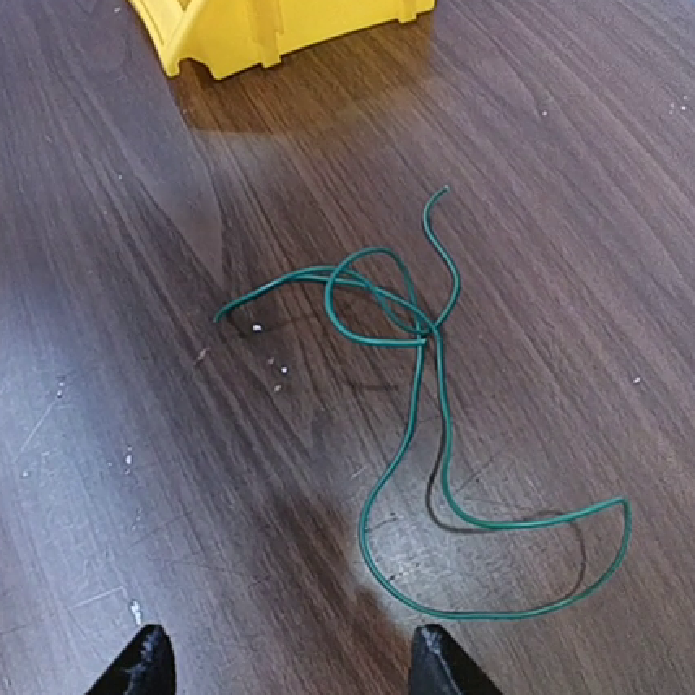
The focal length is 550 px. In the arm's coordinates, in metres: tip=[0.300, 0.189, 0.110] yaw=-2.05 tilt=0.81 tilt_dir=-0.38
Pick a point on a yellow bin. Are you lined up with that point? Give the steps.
Yellow bin: pixel (233, 23)
Where the gripper would land if it went straight down: (320, 617)
Error right in the image ≈ -0.031 m
Error up in the image ≈ 0.268 m
Image right, in the arm's axes = (cos(yaw), sin(yaw)) = (cos(-2.05), sin(-2.05)) = (-0.461, -0.887)
Image up, in the arm's axes = (-sin(yaw), cos(yaw)) = (0.887, -0.461)
Move = error right × image right + error up × image up = -0.031 × (-0.461, -0.887) + 0.268 × (0.887, -0.461) = (0.252, -0.096) m
Target = tip + move = (0.300, 0.189) + (0.252, -0.096) = (0.552, 0.093) m
Distance to move = √(0.252² + (-0.096)²) = 0.270 m
Lined up (within 0.02 m)? 0.270 ≥ 0.02, so no
